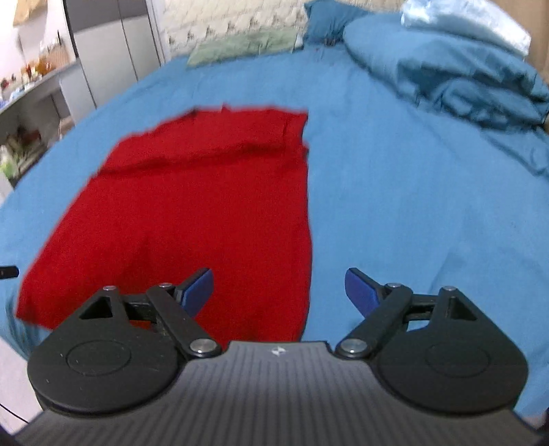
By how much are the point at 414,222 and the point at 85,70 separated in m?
1.61

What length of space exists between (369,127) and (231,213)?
0.32m

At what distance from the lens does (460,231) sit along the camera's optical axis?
0.25 metres

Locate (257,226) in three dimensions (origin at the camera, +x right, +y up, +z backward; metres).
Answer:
(-0.023, -0.013, -0.298)

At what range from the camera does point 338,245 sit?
0.27 metres

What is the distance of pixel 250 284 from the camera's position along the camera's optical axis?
0.24 meters

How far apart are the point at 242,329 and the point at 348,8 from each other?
1708 millimetres

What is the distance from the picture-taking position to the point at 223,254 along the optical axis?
27.2 centimetres

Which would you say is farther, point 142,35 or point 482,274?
point 142,35

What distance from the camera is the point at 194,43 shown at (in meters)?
1.47

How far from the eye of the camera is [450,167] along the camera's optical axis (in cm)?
34.0

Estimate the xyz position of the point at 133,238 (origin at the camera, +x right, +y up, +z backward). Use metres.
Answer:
(-0.192, -0.032, -0.300)

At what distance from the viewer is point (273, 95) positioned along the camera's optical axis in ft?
2.12

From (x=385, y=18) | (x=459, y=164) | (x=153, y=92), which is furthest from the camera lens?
(x=153, y=92)

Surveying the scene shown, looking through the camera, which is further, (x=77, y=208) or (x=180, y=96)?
(x=180, y=96)

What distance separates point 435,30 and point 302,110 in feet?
1.48

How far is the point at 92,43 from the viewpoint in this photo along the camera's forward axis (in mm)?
921

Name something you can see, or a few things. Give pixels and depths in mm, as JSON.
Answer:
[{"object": "rumpled blue duvet", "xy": [463, 79], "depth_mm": 410}]
